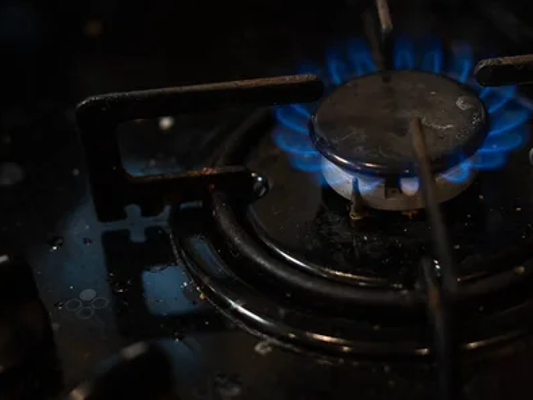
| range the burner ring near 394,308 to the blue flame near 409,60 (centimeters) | 15.4 |
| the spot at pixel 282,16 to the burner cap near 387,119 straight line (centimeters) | 18.2 |
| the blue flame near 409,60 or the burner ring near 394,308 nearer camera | burner ring |
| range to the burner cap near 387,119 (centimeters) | 53.9 |
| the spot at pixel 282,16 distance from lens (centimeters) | 70.7 |
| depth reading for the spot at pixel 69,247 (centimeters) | 54.6 |
